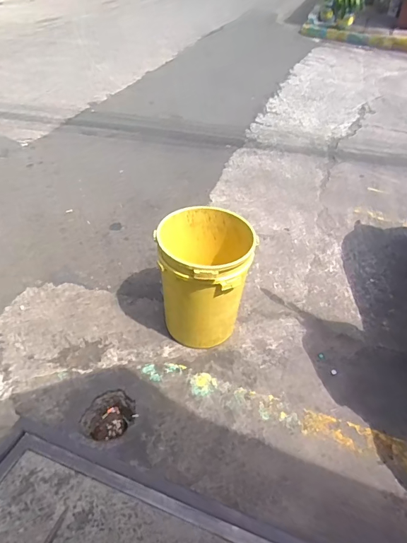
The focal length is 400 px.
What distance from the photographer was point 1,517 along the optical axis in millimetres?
1393

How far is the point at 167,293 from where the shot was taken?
1800 millimetres

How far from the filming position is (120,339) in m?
2.003

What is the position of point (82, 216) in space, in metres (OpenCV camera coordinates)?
(-0.812, -0.367, 2.652)

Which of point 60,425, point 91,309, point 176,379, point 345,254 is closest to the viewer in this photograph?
point 60,425

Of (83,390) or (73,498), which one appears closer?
(73,498)

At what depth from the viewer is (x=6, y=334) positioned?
1984 millimetres

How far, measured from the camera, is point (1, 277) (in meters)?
2.232

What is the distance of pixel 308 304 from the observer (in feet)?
7.377

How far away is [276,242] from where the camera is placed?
101.86 inches

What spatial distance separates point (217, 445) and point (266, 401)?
0.295m

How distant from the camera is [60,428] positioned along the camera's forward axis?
165.8 cm

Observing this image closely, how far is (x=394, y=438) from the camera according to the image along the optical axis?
1.666m

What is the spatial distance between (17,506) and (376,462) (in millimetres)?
1368

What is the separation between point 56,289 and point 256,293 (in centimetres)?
112.2

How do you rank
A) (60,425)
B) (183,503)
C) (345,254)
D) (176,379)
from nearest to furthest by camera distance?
(183,503) → (60,425) → (176,379) → (345,254)

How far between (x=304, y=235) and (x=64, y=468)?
1.922 m

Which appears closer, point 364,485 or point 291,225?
point 364,485

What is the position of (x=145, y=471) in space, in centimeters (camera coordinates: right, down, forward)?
(-22.2, 77.0, 152.7)

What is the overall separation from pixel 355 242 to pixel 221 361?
1.285 metres

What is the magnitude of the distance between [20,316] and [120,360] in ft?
1.994

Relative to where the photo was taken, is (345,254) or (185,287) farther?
(345,254)

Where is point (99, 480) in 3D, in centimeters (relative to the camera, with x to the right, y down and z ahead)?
(-39.7, 79.5, 150.7)
